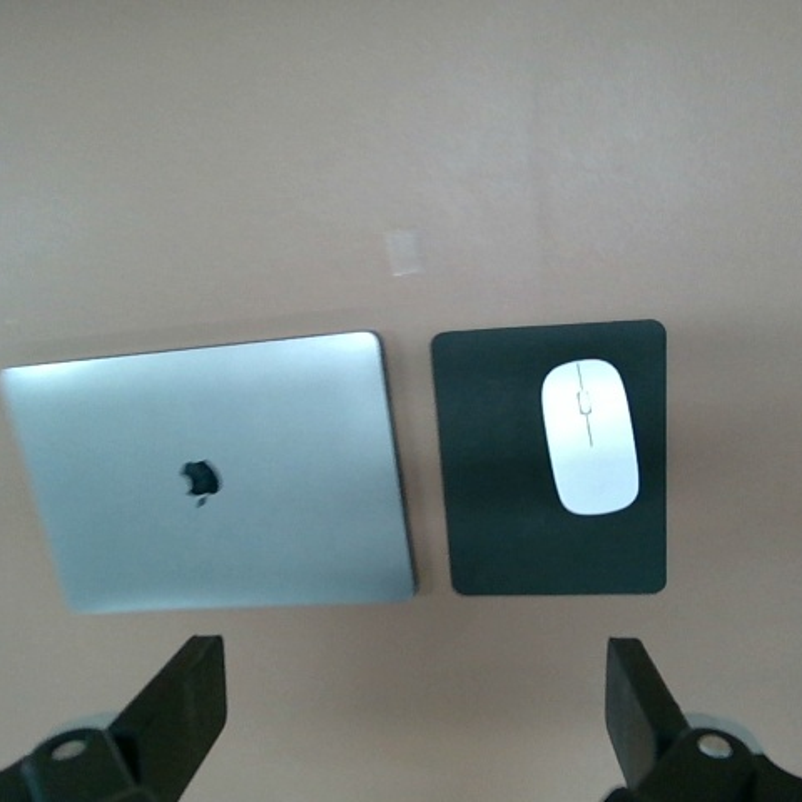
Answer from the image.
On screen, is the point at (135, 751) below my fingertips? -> yes
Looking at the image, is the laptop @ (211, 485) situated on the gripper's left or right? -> left
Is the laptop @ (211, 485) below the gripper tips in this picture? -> no
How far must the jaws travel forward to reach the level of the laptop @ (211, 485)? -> 334 millimetres
